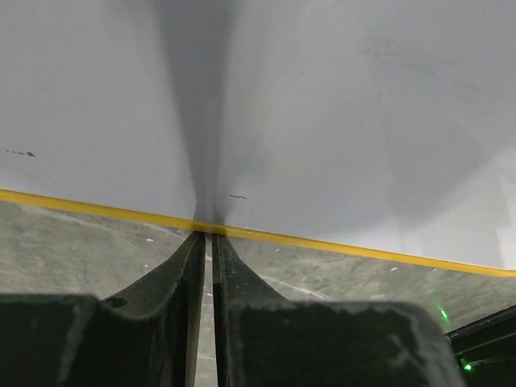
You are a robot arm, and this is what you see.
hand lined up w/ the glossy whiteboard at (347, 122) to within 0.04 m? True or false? False.
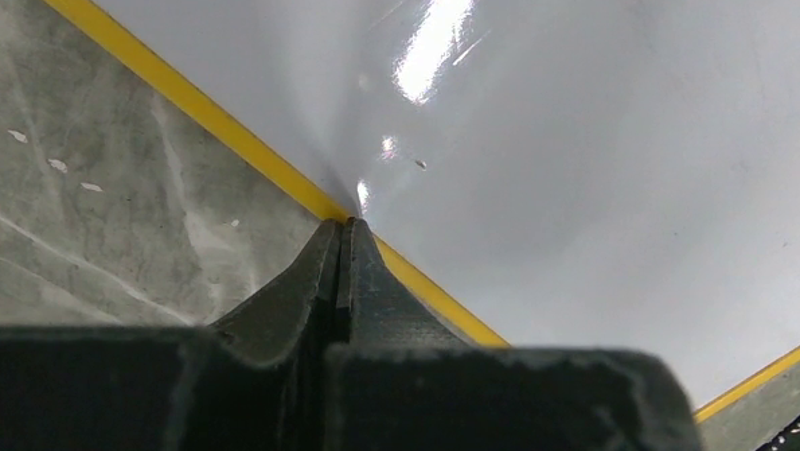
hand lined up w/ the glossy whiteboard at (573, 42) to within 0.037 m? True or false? False.
